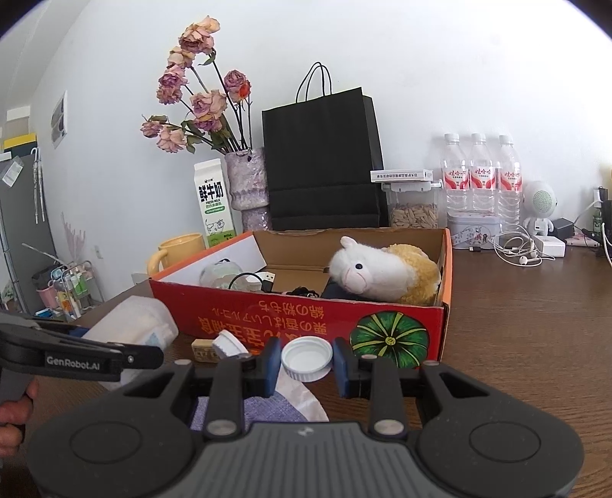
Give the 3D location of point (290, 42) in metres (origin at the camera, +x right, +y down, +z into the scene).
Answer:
(-0.043, -0.622, 0.567)

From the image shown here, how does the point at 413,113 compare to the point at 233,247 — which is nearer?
the point at 233,247

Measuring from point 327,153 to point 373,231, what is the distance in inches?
9.81

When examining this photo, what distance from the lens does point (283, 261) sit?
1.616 feet

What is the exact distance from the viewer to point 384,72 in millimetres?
520

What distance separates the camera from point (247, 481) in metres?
0.039

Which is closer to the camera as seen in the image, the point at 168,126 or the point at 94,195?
the point at 168,126

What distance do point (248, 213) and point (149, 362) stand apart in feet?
1.863

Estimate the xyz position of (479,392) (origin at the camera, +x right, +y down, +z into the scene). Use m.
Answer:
(0.049, 0.033, 0.066)

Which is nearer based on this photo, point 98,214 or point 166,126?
point 166,126

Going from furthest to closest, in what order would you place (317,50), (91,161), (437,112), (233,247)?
(91,161) → (317,50) → (437,112) → (233,247)

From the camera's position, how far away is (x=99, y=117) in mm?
1002

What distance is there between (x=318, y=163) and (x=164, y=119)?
46.9cm

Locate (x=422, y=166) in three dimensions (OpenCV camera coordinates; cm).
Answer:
(26.4, -25.1, 57.7)

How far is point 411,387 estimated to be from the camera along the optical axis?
0.281ft

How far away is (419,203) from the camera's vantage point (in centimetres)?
51.0

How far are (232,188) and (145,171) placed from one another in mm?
592

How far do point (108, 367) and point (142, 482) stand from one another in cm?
12.5

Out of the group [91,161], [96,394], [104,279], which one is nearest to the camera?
[96,394]

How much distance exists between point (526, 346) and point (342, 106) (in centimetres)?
52.1

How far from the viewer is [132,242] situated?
1.163 meters

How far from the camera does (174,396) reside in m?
0.065

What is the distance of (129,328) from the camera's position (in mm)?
190
